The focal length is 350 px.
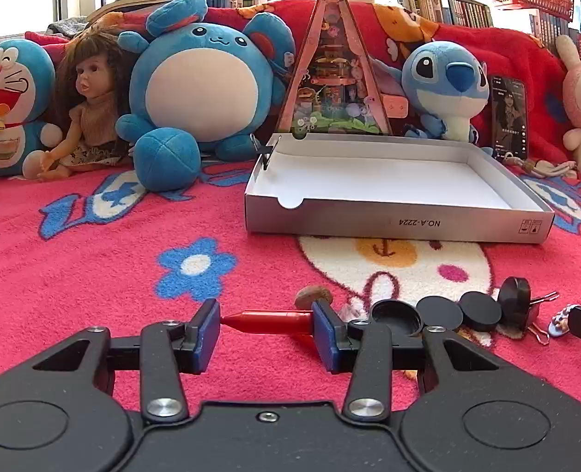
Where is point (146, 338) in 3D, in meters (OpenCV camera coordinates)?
(-0.040, 0.029, 0.088)

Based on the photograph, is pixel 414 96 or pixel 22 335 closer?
pixel 22 335

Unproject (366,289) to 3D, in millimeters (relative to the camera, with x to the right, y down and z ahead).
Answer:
(53, 37, 236)

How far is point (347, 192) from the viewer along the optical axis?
1.219ft

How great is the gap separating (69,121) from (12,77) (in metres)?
0.129

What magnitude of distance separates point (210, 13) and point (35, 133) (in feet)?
1.133

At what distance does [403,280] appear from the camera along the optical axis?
242 millimetres

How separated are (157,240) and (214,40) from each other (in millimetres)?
286

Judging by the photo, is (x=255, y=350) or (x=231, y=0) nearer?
(x=255, y=350)

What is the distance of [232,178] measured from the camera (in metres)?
0.404

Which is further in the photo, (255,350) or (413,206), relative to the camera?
(413,206)

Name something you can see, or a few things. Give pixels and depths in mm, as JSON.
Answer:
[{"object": "red crayon", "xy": [268, 322], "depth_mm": 149}]

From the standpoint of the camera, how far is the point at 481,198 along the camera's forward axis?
1.197 feet

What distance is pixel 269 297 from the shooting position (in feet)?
0.754

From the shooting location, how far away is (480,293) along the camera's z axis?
21.6cm

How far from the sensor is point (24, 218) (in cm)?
30.5

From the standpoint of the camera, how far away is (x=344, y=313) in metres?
0.216

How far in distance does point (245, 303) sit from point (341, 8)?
1.283ft
